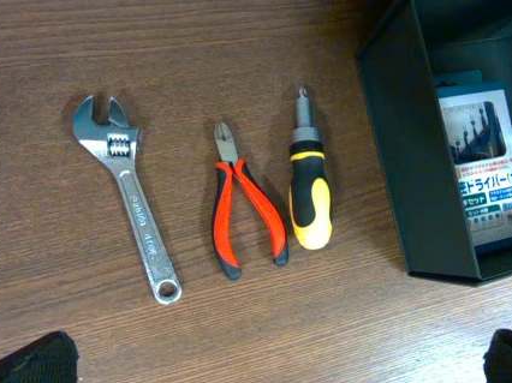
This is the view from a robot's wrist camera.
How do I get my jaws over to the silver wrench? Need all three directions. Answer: Left by 12 cm, up by 0 cm, forward by 18 cm.
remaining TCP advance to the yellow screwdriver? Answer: Approximately 18 cm.
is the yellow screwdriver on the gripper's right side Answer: Yes.
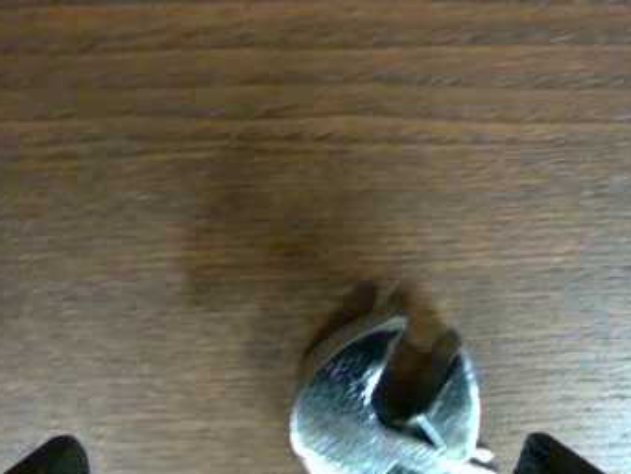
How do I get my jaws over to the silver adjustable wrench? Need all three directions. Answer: Right by 2 cm, down by 2 cm, forward by 2 cm.
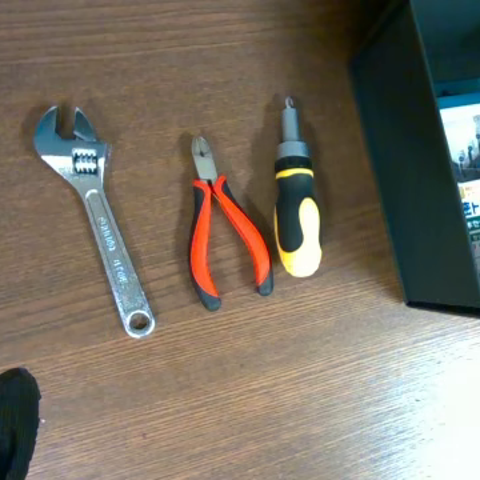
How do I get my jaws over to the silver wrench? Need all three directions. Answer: Left by 12 cm, up by 0 cm, forward by 18 cm.
